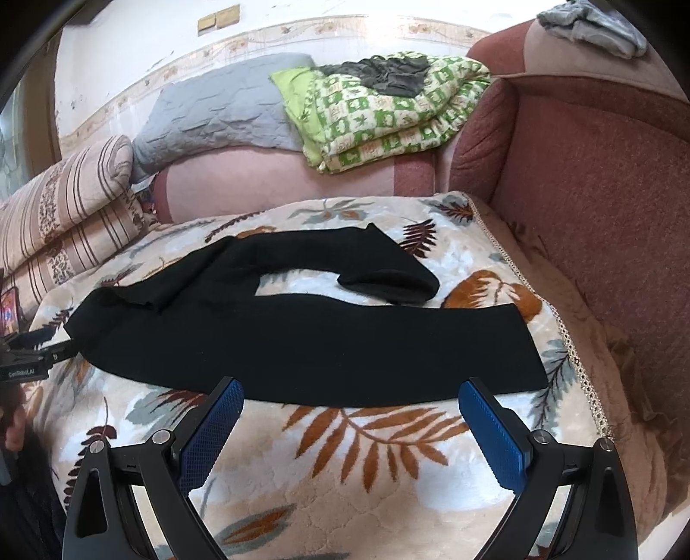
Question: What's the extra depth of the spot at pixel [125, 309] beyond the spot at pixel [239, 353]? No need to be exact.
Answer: 5 centimeters

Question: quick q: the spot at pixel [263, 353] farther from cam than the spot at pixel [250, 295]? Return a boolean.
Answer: False

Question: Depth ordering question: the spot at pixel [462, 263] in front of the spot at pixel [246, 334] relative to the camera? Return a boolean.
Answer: False

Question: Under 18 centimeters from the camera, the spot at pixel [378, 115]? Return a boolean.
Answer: False

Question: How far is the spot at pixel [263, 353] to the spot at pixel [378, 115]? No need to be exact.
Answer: 49 centimeters

